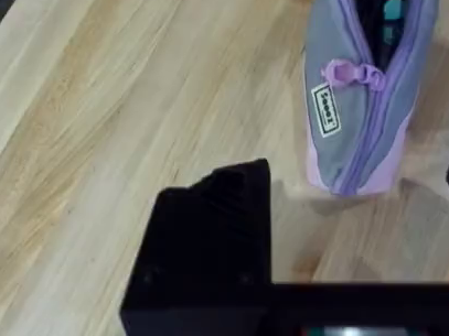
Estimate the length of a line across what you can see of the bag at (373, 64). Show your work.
Physical size ≈ 9.0 cm
Opposite edges: (305, 48), (420, 75)
Apparent size = √((420 − 305)² + (75 − 48)²) = 118 px
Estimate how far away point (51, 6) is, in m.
0.427
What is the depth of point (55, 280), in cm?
35.1
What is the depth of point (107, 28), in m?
0.410
